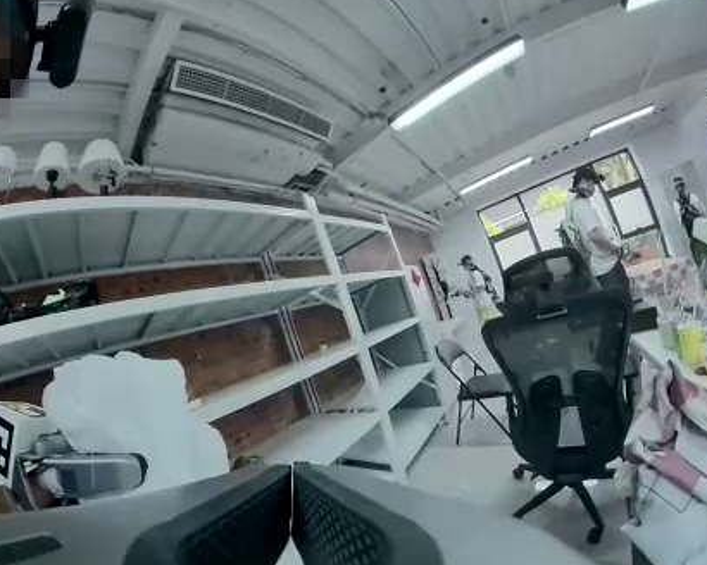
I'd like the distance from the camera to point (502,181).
about 514.6 cm
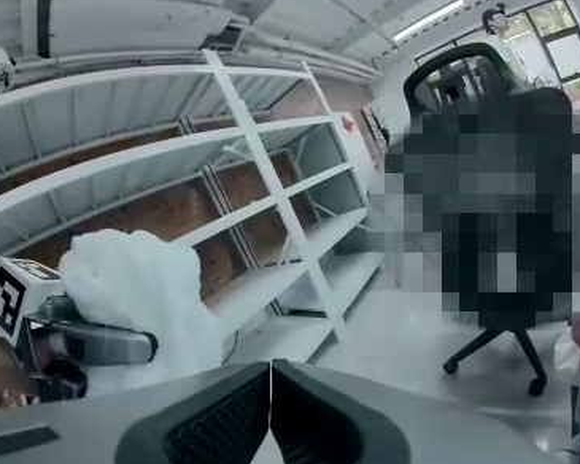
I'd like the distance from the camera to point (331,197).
about 230.0 cm
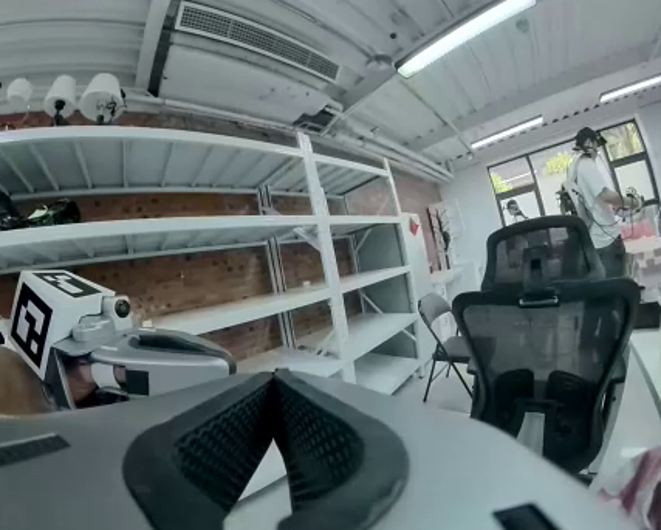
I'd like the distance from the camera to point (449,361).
about 150.4 cm
